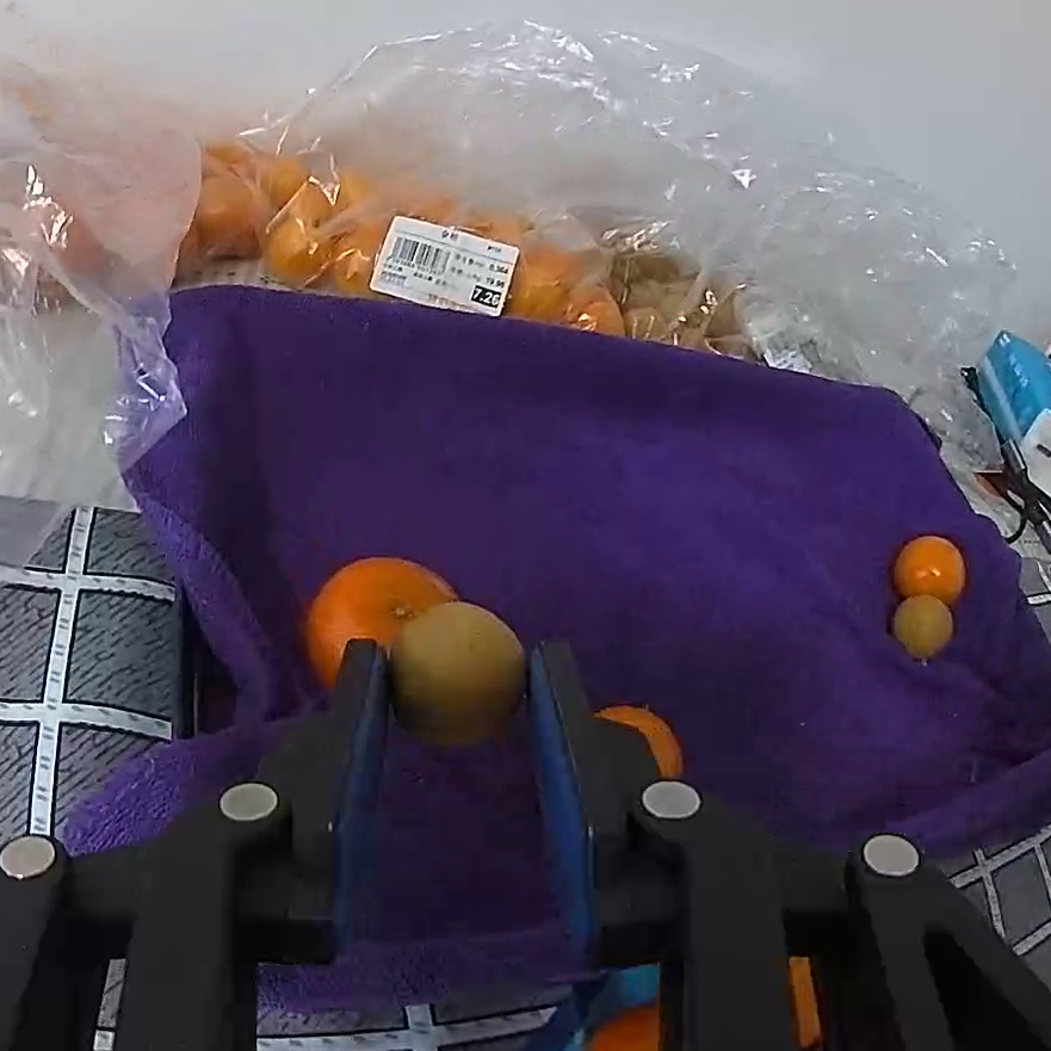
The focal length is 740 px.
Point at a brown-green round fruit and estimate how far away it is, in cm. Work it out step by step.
Position in the image: (458, 669)
Opposite edges: (449, 601), (469, 744)
Size in pixels = sqrt((469 - 449)^2 + (744 - 601)^2) = 144 px
Real size ≈ 2.4 cm
Depth = focal length * real size / size in pixels = 740 * 2.4 / 144 = 12.3 cm
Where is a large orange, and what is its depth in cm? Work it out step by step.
Position in the image: (375, 610)
Opposite edges: (305, 650), (421, 565)
Size in pixels = sqrt((421 - 305)^2 + (650 - 565)^2) = 144 px
Real size ≈ 3.5 cm
Depth = focal length * real size / size in pixels = 740 * 3.5 / 144 = 18.0 cm
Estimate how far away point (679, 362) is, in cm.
28.8
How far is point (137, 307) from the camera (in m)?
0.19
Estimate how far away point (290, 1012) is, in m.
0.13
